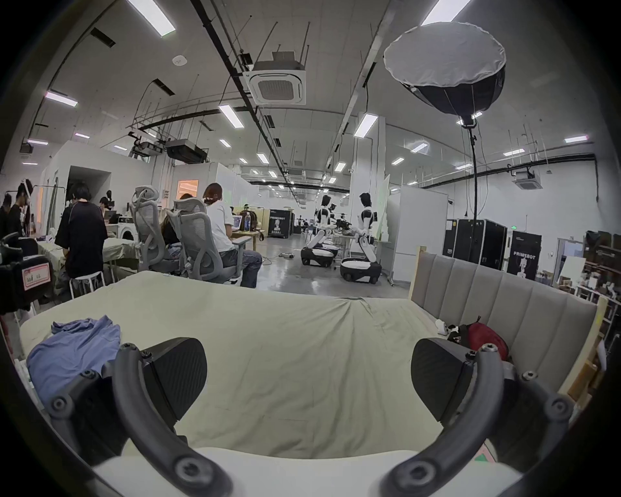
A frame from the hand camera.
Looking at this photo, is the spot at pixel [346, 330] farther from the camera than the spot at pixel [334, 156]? no
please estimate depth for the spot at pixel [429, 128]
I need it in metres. 4.7
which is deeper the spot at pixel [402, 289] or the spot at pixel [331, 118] spot at pixel [331, 118]
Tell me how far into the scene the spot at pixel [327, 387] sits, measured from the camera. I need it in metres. 0.4
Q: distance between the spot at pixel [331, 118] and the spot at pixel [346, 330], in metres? 6.8
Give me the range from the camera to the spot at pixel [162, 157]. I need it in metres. 5.0
